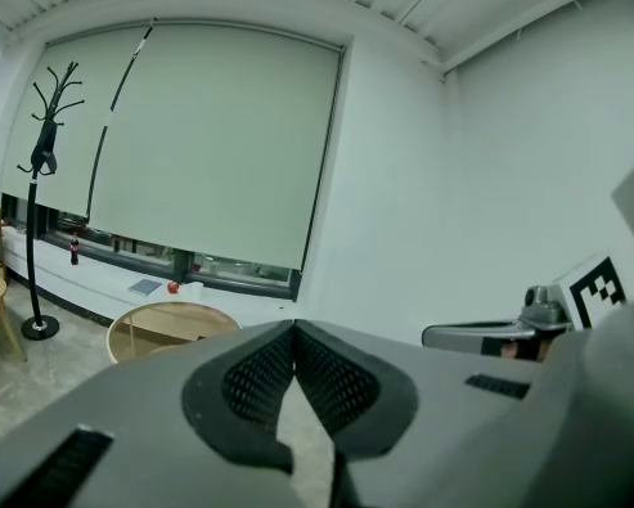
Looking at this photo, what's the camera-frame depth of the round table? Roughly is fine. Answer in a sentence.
Its depth is about 911 mm.
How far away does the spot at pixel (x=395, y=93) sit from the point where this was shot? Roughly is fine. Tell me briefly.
1173 mm or so.
